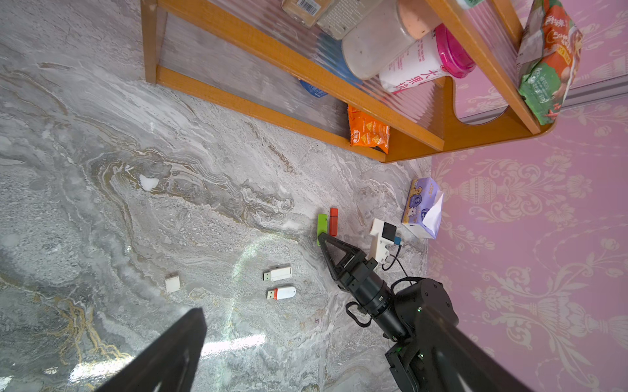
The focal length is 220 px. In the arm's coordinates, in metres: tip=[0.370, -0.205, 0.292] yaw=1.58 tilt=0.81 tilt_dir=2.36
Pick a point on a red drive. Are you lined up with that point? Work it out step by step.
Red drive: pixel (334, 210)
Where the gripper would land if lowered vertically: (195, 241)
Offset right in the image ≈ 0.258 m
Offset up in the image ≈ 0.041 m
Image right, in the arm's axes = (cos(yaw), sin(yaw)) = (cos(1.58), sin(1.58)) = (-0.009, 1.000)
Image up, in the arm's axes = (-sin(yaw), cos(yaw)) = (-1.000, -0.009)
Move = offset right · image right + offset up · image up = 0.258 · (-0.009, 1.000) + 0.041 · (-1.000, -0.009) = (-0.043, 0.258) m
Goal = tip + move = (0.370, -0.205) + (-0.043, 0.258) = (0.327, 0.053) m
Distance to move = √((-0.043)² + 0.258²) = 0.262 m
Lined up (within 0.02 m)? 0.262 ≥ 0.02, so no
